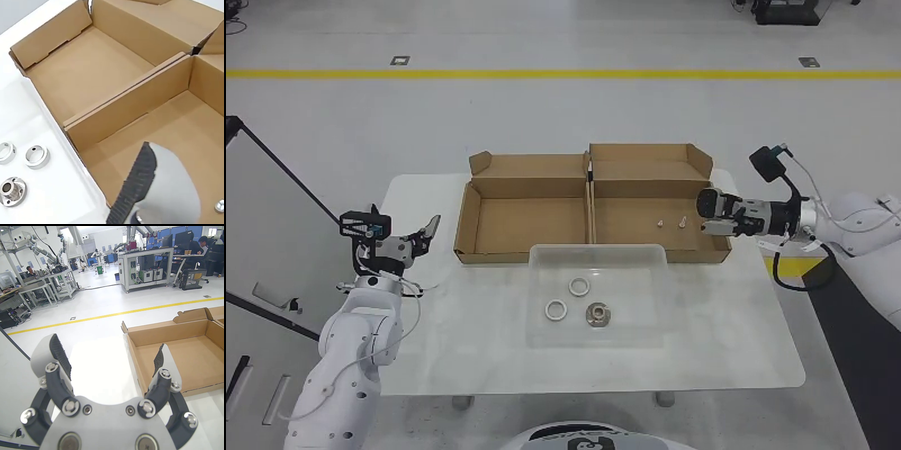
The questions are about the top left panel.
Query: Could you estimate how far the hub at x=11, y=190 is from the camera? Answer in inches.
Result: 14.1 inches.
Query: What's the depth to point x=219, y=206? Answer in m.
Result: Roughly 0.320 meters from the viewpoint.
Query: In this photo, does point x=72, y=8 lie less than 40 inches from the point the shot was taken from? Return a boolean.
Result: true
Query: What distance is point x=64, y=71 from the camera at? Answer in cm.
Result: About 55.8 centimeters.
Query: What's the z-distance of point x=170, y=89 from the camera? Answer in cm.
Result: Somewhere near 43.2 centimeters.
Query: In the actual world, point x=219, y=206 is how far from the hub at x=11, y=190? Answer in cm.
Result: Just about 28.9 centimeters.
